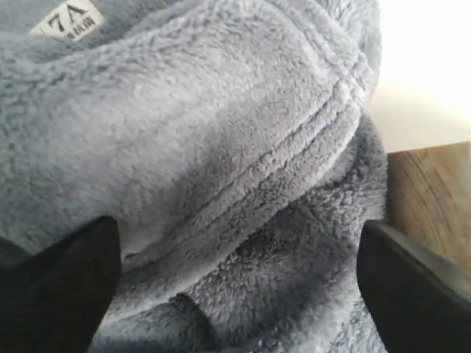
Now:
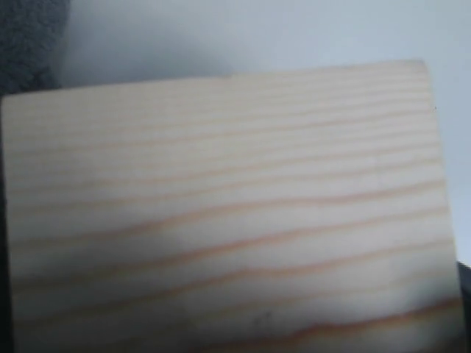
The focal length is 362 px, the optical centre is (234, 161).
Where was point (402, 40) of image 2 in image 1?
out of view
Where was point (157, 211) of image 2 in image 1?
out of view
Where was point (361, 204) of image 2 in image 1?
out of view
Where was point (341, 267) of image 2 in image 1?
out of view
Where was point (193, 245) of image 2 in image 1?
out of view
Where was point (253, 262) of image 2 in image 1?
out of view
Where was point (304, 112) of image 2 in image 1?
out of view
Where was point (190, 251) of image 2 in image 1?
out of view
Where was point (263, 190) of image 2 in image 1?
out of view
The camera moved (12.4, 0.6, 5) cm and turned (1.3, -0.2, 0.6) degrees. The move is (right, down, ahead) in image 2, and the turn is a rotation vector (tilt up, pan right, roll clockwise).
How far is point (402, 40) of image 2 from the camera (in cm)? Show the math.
Match in image 1: out of view, so can't triangulate
Estimated depth ≈ 14.6 cm
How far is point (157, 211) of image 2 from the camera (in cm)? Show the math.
Match in image 1: out of view, so can't triangulate
Estimated depth ≈ 6.2 cm
